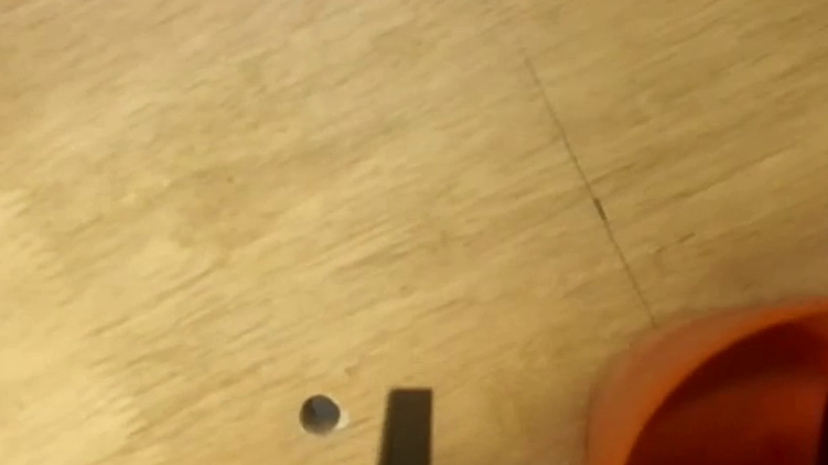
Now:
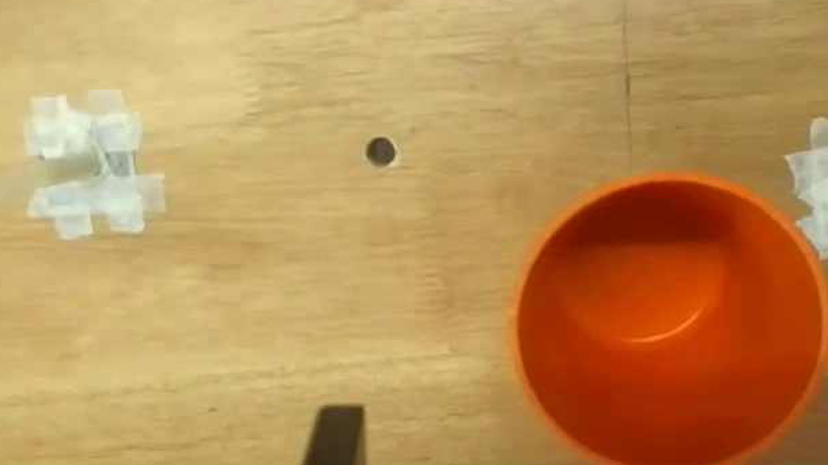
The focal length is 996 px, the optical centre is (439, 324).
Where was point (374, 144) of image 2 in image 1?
[308, 408]
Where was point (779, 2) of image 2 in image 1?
[746, 36]
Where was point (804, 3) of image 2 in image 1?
[777, 26]
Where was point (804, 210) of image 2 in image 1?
out of view
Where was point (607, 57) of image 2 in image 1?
[560, 187]
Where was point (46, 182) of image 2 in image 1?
out of view
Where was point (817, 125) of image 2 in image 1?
out of view
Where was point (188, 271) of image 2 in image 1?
out of view
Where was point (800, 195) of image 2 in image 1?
out of view
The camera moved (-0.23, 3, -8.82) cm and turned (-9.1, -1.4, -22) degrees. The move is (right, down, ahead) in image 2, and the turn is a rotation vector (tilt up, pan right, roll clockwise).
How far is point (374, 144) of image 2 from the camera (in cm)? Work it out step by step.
Match in image 1: (308, 408)
Lens distortion: small
Corrected for the turn = (308, 408) rotated by (9.1, 1.4, 22) degrees = (340, 203)
Parallax in y = 203 - 144 = 59 px
Pixels from centre = 203 - 324 = -121 px
Depth = (focal length · move down - pixels from centre · move ahead) / parallax = (996 · 3 - (-121) · (-8.82)) / 59 = (2988 - 1067.22) / 59 = 1920.78 / 59 = 32.6 cm
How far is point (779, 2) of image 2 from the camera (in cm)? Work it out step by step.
Match in image 1: (746, 36)
Lens distortion: small
Corrected for the turn = (746, 36) rotated by (9.1, 1.4, 22) degrees = (911, 9)
Parallax in x = 911 - 779 = 132 px
Pixels from centre = 911 - 439 = 472 px
Depth = (focal length · move right - pixels from centre · move ahead) / parallax = (996 · (-0.23) - 472 · (-8.82)) / 132 = (-229.08 - (-4163.04)) / 132 = 3933.96 / 132 = 29.8 cm
